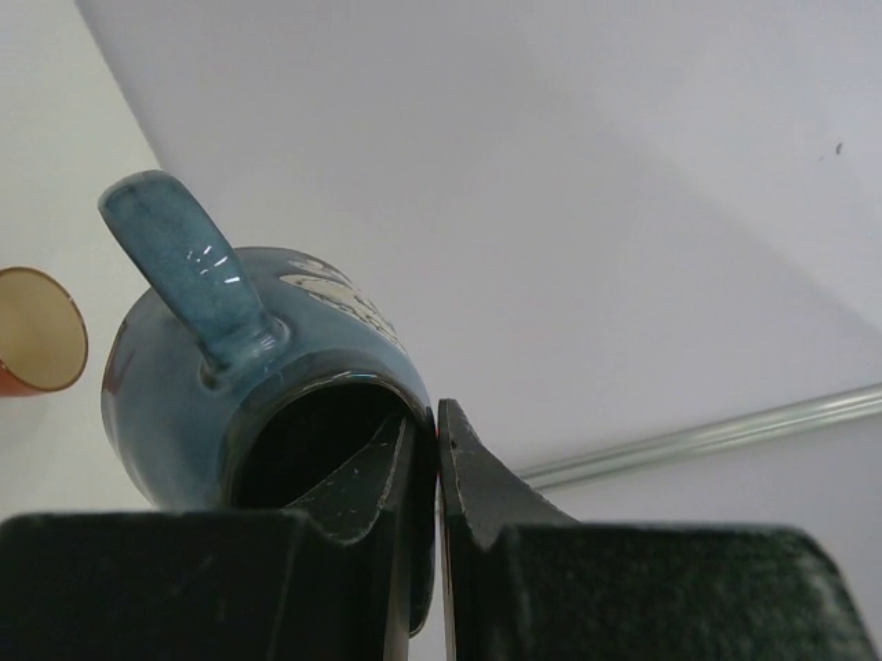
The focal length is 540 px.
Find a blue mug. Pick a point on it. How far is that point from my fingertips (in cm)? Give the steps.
Where the fingertips would meet: at (427, 408), depth ≈ 14.9 cm
Blue mug: at (252, 372), depth ≈ 11.3 cm
Forward = object depth - fingertip depth = 11.3 - 14.9 = -3.6 cm
Right of the fingertips ≈ -3.6 cm
Down from the fingertips ≈ -1.2 cm
Total distance = sqrt(forward^2 + right^2 + down^2) = sqrt((-3.6)^2 + (-3.6)^2 + (-1.2)^2) = 5.2 cm
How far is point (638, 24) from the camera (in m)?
0.50
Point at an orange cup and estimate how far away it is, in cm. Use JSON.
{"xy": [44, 340], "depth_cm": 28.0}
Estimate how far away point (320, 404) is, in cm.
12.5
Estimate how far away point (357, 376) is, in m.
0.12
